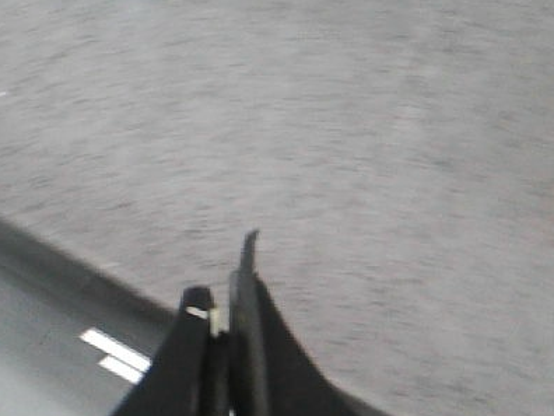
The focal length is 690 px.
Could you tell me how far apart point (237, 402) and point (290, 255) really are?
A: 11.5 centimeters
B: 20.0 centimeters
B: 20.0 centimeters
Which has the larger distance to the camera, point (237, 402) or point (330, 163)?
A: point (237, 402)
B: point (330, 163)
B: point (330, 163)
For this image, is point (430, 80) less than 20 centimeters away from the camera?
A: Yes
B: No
B: No
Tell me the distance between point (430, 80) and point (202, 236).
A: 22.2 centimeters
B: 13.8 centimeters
B: 13.8 centimeters
